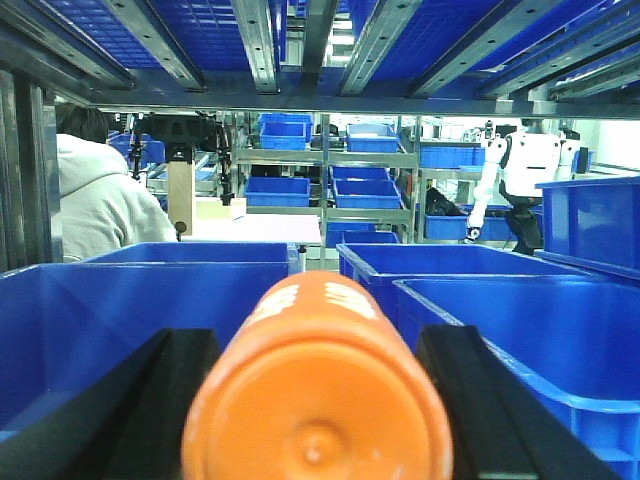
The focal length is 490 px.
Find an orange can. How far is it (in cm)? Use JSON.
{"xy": [316, 394], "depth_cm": 8.2}
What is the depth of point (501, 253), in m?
1.010
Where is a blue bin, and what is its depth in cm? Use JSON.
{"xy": [565, 334], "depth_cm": 67.6}
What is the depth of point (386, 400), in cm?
8.1
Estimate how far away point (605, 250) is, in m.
0.895
